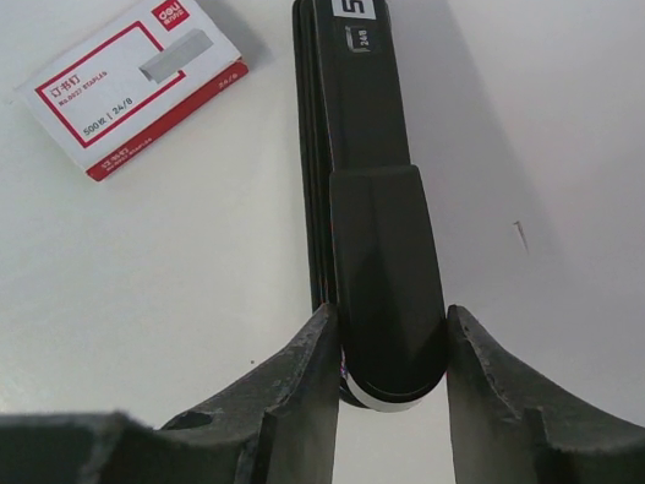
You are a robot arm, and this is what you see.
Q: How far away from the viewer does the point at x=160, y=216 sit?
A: Looks like 20.4 cm.
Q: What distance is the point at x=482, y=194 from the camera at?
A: Close to 20.5 cm.
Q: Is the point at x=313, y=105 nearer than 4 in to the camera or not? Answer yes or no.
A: no
